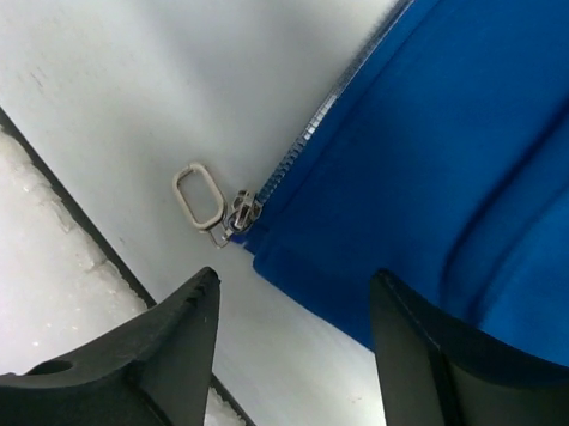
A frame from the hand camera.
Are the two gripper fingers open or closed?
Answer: The gripper fingers are open.
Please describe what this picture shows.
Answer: The picture shows a piece of blue fabric with a metal zipper lying on a white surface, with two dark gripper fingers at the lower edge of the view.
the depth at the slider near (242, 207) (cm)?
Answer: 16.2 centimeters
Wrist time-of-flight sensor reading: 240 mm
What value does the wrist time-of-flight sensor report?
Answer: 240 mm
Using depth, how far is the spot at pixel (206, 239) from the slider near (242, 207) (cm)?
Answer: 1.9 centimeters
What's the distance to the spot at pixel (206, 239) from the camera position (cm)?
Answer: 16.9 centimeters
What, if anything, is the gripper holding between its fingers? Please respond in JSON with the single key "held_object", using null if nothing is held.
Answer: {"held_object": null}
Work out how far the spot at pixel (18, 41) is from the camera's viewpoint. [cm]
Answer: 16.3 centimeters
